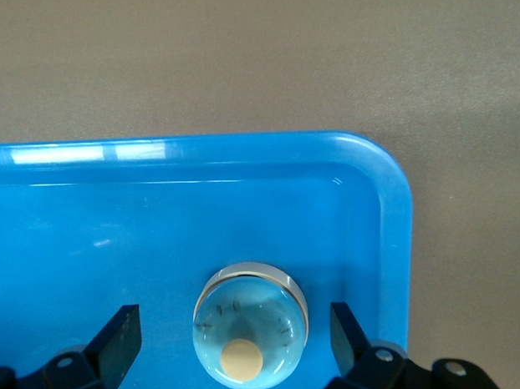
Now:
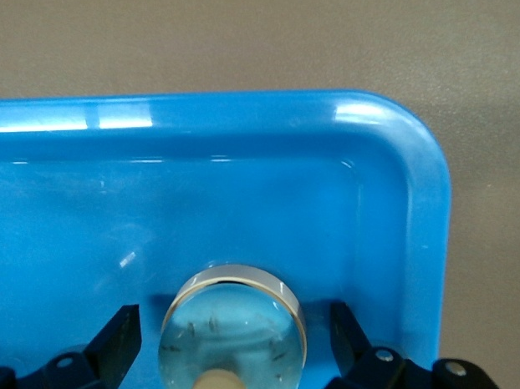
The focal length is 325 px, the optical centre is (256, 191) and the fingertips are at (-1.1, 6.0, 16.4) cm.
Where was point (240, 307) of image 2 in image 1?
[255, 294]
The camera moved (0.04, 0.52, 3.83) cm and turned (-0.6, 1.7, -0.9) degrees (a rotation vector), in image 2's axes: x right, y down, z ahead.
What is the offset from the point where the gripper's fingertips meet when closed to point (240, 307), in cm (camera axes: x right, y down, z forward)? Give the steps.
Same point in image 1: (255, 294)
Lens distortion: small
With the camera's turn undone = (255, 294) rotated by (0.6, -1.7, 0.9) degrees = (244, 290)
Parallax in y = 290 − 307 = -17 px
Pixels from centre = 290 − 191 = 99 px
Depth = (focal length × move down − pixels from centre × move ahead) / parallax = (325 × 0.52 − 99 × 3.83) / (-17) = (169 − 379.17) / (-17) = -210.17 / (-17) = 12.4 cm
Right of the camera = (x − centre x) × depth / focal length = (240 − 256) × 12.4 / 325 = -0.6 cm
Down from the camera = (y − centre y) × depth / focal length = (307 − 191) × 12.4 / 325 = 4.4 cm
Offset = (right, down, depth) − fingertips = (-0.6, 4.4, 12.4) − (-1.1, 6.0, 16.4) = (0.5, -1.6, -4.0) cm
Between the fingers? no
